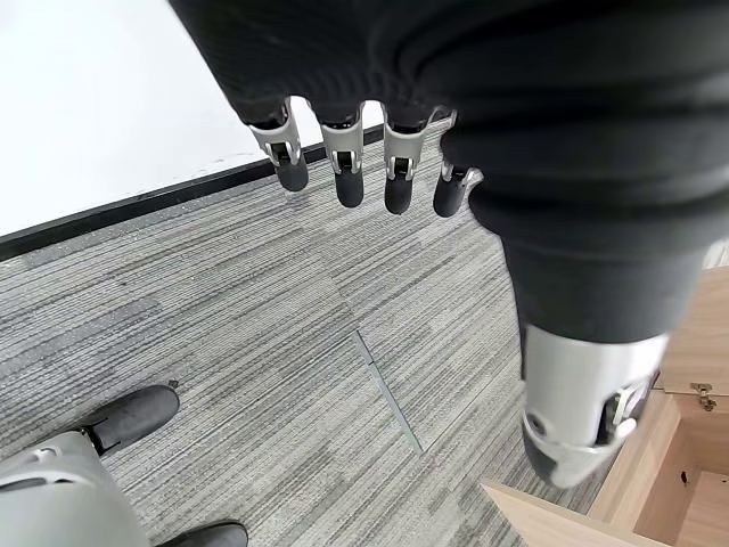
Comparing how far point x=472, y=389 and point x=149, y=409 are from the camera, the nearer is point x=149, y=409.
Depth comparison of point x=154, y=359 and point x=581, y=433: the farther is point x=154, y=359.
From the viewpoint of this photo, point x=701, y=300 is 1144mm away.
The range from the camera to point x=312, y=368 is 667mm.
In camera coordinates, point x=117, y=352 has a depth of 532mm.
